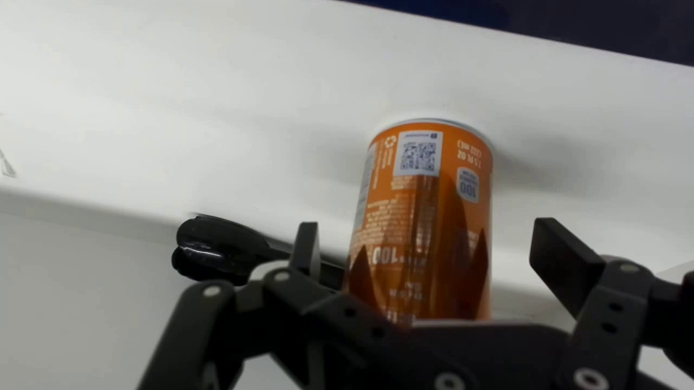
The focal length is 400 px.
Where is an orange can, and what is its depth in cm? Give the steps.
Location: (419, 216)
Opposite edges: (355, 219), (490, 225)
Apparent size = sqrt((490 - 355)**2 + (225 - 219)**2) = 135 px
True size ~ 5.4 cm
Depth = focal length * true size / apparent size = 400 * 5.4 / 135 = 16.0 cm
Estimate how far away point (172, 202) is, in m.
0.30
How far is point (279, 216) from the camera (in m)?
0.28
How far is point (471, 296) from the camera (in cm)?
14.2
